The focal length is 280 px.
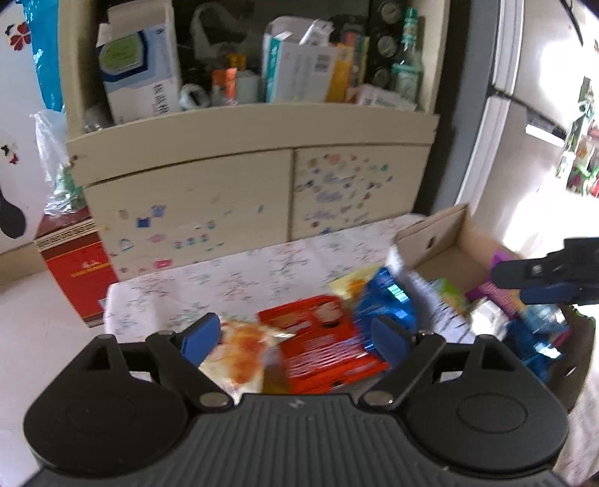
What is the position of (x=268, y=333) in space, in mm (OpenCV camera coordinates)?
(-23, 68, 224)

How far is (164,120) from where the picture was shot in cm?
24.8

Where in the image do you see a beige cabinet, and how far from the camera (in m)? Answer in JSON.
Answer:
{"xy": [262, 180], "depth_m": 0.345}

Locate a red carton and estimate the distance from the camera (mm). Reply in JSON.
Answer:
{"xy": [75, 274], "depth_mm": 461}

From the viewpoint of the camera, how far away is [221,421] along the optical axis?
0.05m

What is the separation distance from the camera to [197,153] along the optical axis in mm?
288

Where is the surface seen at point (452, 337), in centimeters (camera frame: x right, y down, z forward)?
(16.3, 9.0, 25.0)

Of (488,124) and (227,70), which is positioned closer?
(227,70)

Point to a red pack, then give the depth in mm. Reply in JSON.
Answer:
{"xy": [322, 341], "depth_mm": 243}

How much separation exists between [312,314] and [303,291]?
3.28 inches

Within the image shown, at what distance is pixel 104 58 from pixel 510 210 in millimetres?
782

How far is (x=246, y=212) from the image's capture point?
14.37 inches

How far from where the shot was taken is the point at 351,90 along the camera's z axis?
0.34 meters

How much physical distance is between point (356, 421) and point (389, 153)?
42.1 centimetres

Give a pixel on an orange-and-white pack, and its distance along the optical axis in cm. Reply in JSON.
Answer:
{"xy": [236, 347], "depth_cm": 20.6}

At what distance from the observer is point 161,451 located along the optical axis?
40mm

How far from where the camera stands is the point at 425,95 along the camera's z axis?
1.272 ft

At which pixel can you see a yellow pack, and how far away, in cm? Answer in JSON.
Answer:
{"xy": [350, 279], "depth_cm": 31.5}

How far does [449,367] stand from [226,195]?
0.31 meters

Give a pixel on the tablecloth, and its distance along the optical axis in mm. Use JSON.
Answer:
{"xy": [225, 285], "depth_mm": 352}

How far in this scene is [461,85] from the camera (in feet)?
1.28

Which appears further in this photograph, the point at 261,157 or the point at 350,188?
the point at 350,188

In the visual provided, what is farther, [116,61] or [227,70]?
[227,70]
